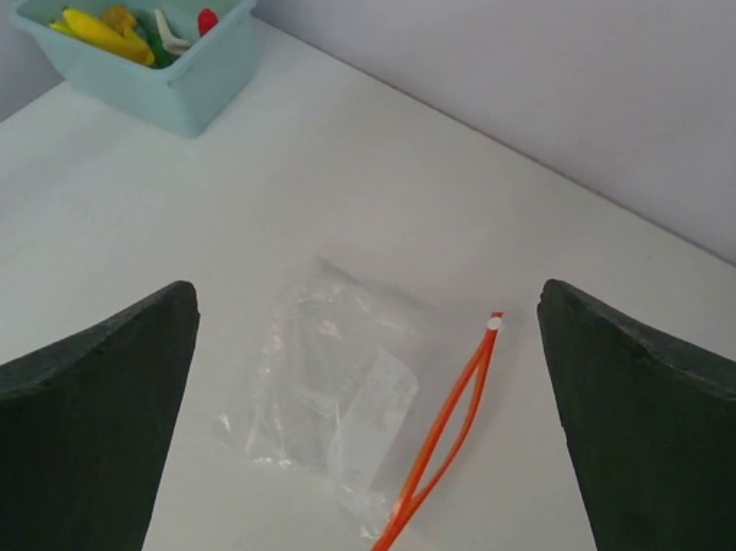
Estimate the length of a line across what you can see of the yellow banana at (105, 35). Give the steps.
Real size ~ 13.9 cm
Opposite edges: (64, 18), (152, 55)
Size in the image = sqrt((152 - 64)**2 + (55 - 18)**2) = 95 px
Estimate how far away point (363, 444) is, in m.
0.498
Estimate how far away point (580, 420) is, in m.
0.121
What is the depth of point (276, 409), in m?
0.604
